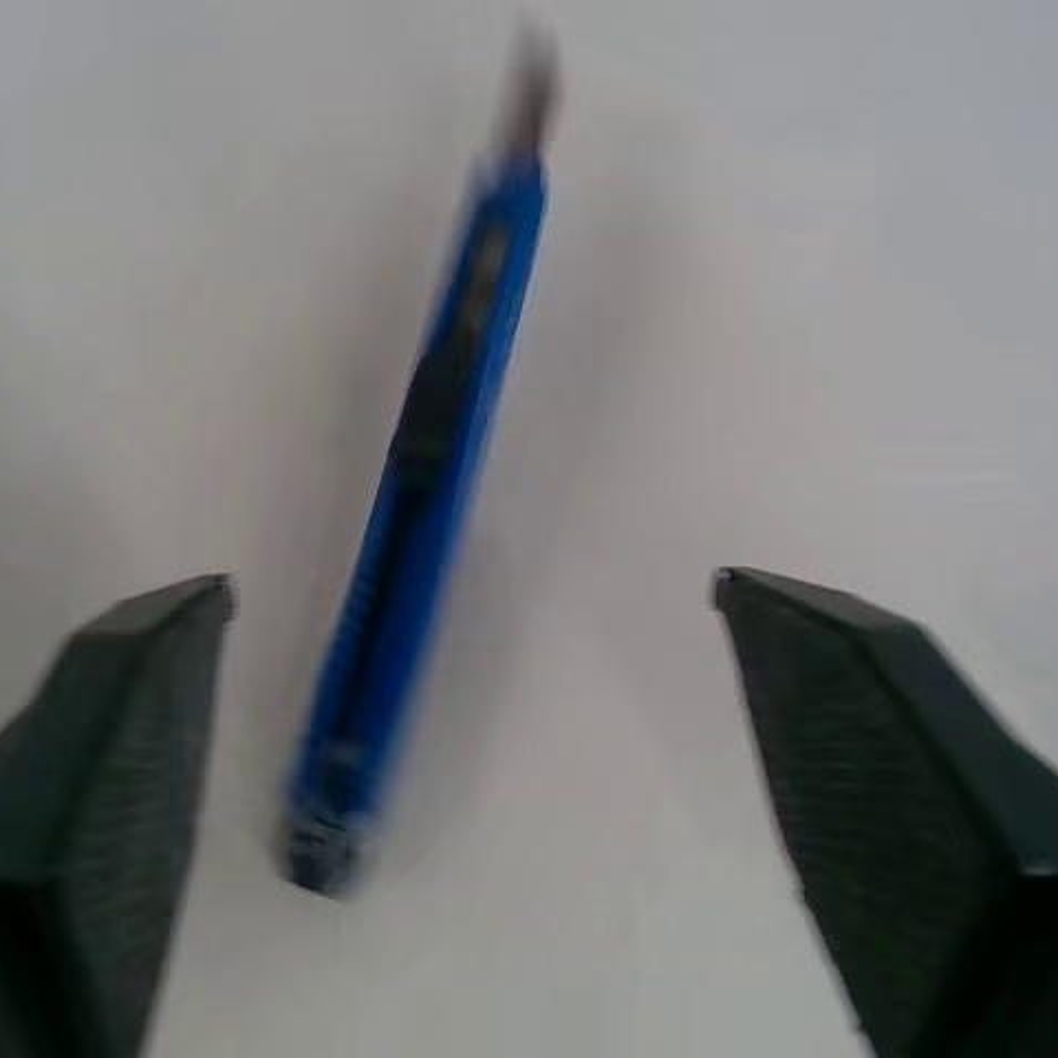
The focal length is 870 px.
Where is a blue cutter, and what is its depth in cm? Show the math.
Position in the image: (448, 406)
Edges: (386, 457), (474, 483)
Size in the image = sqrt((474 - 386)**2 + (483 - 457)**2) = 92 px
Real size ~ 1.4 cm
Distance from the camera = focal length * real size / size in the image = 870 * 1.4 / 92 = 13.2 cm
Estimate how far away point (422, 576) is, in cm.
12.5
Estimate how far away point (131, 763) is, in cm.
6.8
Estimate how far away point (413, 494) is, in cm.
12.8
